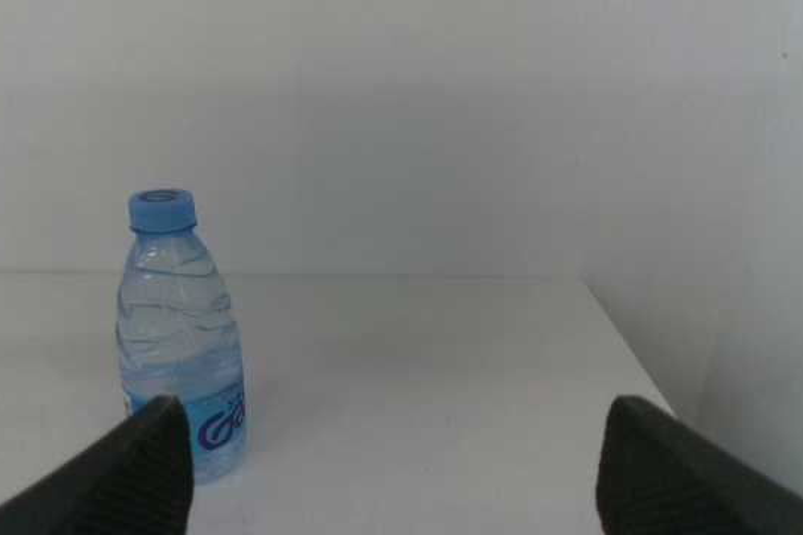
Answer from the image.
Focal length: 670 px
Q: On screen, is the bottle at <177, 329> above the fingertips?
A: Yes
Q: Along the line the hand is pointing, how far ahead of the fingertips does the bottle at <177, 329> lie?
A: 0.210 m
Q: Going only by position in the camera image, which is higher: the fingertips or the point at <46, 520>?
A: The fingertips
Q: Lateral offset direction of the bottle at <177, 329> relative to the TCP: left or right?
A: Left
